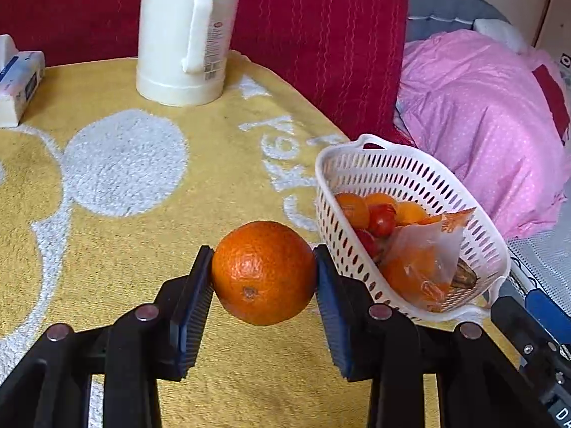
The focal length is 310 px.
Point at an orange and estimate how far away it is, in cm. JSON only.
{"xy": [262, 268], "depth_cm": 9.7}
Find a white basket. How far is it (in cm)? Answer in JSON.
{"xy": [404, 172], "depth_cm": 29.5}
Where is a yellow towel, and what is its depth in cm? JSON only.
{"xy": [109, 163], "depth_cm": 27.2}
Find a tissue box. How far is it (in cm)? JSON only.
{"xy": [11, 98], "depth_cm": 25.7}
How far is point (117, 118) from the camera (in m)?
0.33
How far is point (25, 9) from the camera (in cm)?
49.7
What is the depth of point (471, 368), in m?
0.05
